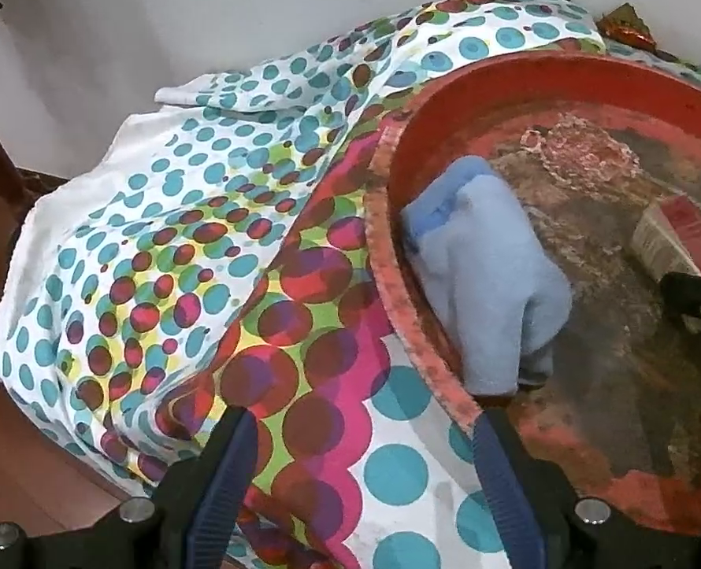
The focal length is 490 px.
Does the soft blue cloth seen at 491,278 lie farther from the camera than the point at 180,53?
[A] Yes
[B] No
B
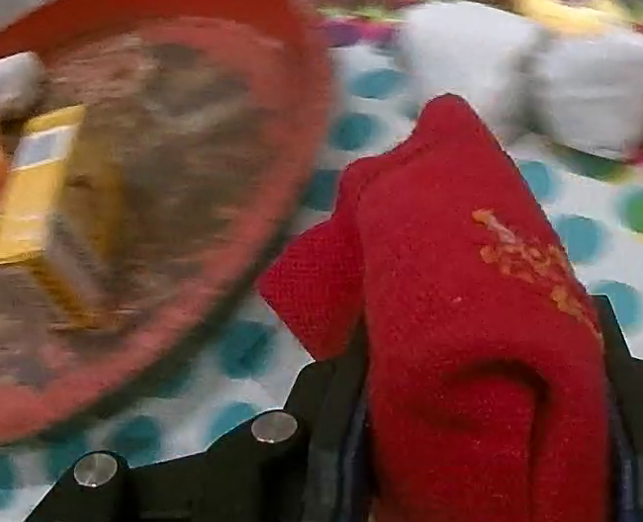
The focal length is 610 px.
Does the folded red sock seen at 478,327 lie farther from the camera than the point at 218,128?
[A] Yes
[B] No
B
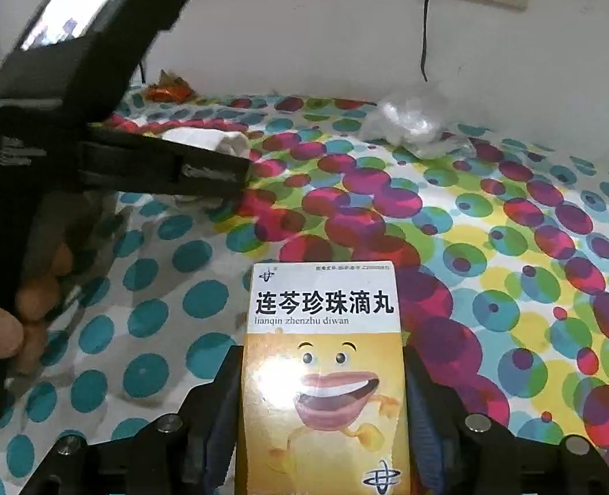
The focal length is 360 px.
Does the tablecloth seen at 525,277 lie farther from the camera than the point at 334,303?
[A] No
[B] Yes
B
